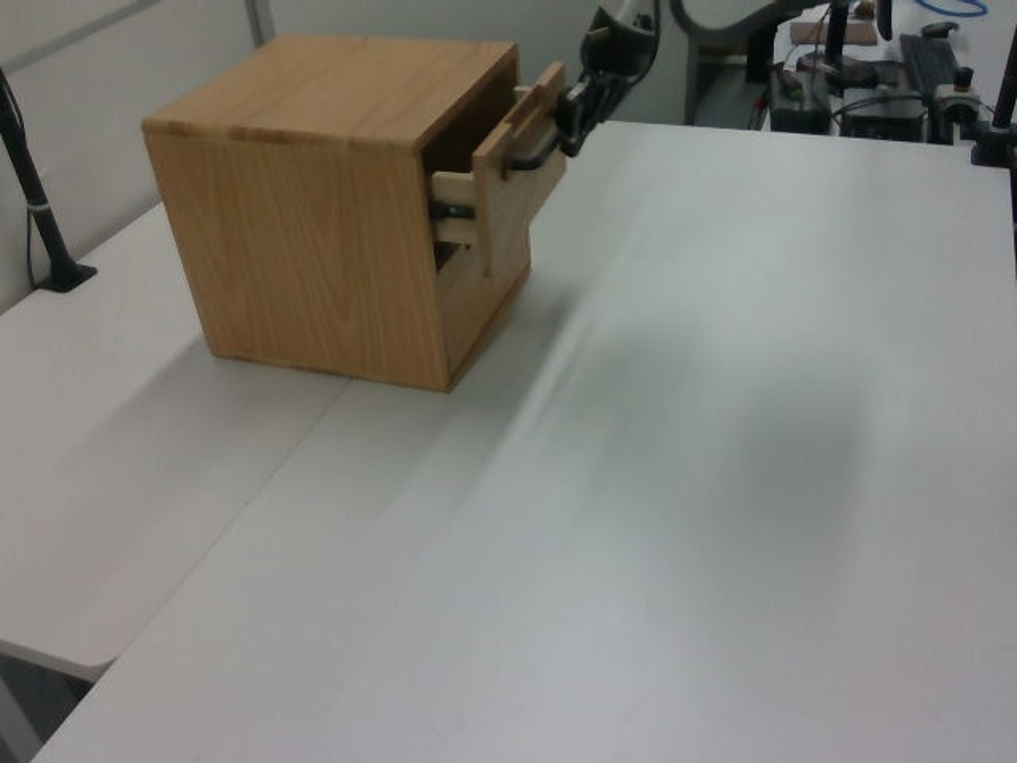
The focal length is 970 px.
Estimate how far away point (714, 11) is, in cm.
89.1
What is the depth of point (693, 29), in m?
0.916
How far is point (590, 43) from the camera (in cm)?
106.6
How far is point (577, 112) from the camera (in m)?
1.091
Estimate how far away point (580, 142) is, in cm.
117.0
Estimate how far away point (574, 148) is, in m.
1.162
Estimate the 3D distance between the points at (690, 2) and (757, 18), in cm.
6.3
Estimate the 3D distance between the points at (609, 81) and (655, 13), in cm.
10.8
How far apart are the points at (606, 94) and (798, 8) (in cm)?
27.1
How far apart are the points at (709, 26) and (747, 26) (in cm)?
3.5
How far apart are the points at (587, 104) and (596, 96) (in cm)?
1.4
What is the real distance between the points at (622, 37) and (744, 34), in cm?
17.1
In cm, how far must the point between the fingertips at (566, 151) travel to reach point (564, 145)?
2.1
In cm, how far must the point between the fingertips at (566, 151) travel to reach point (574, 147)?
2.3
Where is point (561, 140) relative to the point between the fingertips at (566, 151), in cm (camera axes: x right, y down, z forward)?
-0.7, -0.8, -2.2
